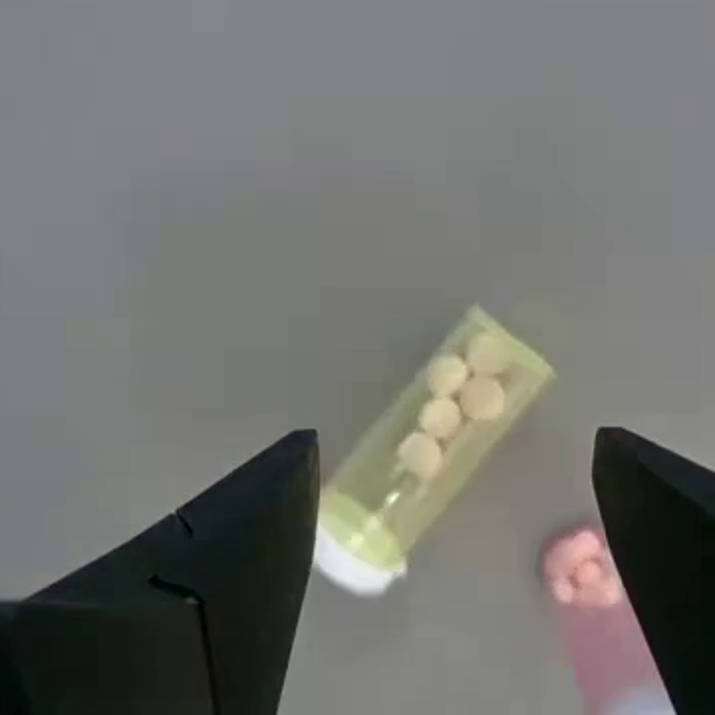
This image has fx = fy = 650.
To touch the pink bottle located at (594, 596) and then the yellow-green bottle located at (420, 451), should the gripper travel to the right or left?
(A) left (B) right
(A)
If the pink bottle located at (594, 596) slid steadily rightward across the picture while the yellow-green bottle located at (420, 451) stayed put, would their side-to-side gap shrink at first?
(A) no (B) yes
(A)
